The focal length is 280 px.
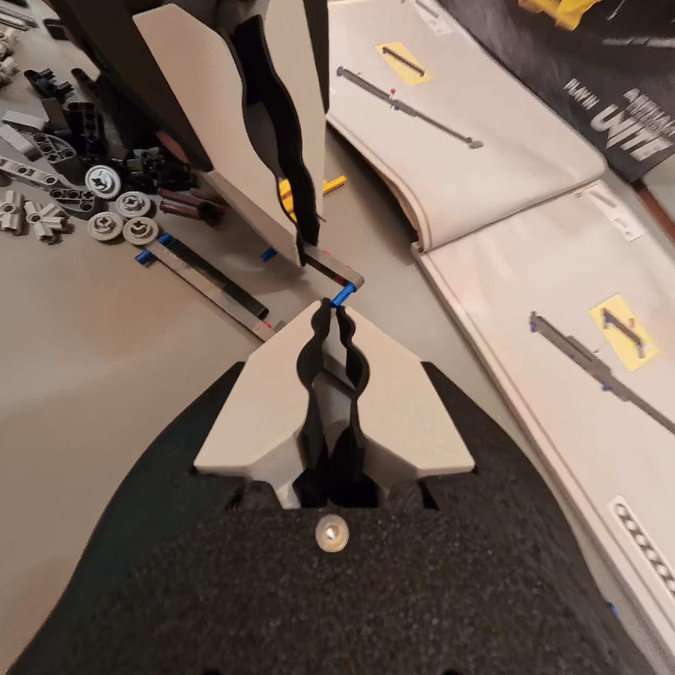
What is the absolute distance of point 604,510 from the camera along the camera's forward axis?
159 mm

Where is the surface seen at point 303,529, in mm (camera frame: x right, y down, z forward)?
(-6, 34, 50)

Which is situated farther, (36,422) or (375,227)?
(375,227)

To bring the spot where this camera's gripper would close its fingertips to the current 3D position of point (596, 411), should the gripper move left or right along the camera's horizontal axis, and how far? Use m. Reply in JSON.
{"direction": "right", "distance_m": 0.162}

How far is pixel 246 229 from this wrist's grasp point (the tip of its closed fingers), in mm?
85

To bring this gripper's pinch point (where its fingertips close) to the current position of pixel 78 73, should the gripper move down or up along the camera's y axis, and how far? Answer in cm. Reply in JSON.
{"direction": "up", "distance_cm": 16.1}

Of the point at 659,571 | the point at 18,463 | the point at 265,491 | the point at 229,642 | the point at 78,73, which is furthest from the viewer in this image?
the point at 78,73

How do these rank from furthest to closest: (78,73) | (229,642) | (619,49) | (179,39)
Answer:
(619,49)
(78,73)
(179,39)
(229,642)

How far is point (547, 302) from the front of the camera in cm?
19.5

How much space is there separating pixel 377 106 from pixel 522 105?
13.5 centimetres

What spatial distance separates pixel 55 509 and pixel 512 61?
0.46m

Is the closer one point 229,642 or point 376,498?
point 229,642

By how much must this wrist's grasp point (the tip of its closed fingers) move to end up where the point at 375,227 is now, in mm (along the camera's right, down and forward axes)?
(28, -62, 46)

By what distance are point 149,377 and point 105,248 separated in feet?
0.27

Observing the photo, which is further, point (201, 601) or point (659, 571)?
point (659, 571)

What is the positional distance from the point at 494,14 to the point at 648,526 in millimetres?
412

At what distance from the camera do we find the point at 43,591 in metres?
0.12

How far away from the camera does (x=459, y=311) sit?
0.18 metres

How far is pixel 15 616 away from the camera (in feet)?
0.38

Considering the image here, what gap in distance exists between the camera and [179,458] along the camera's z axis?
0.216 ft

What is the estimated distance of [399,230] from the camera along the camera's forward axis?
0.20m

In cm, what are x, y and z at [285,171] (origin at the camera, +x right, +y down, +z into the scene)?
(-2.6, -8.1, 13.9)

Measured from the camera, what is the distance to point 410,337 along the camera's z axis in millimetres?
177

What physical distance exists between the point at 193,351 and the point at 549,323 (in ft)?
0.74

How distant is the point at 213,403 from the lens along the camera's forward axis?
8.0cm

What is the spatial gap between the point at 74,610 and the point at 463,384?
0.18 m

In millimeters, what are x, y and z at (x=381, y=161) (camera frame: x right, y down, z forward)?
(29, -117, 189)
